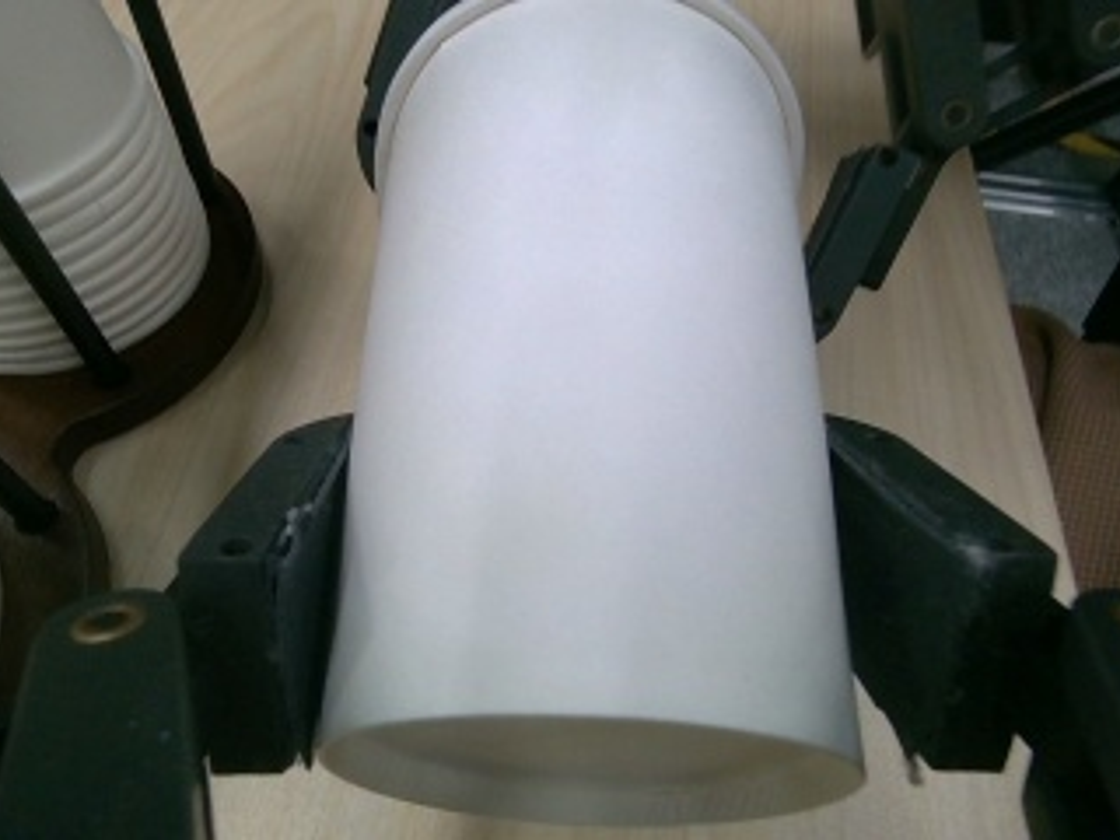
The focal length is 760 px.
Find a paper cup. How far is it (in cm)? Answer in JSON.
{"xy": [586, 673], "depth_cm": 5.9}
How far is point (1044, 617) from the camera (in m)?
0.064
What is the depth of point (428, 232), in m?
0.083
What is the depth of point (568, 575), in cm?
6.2
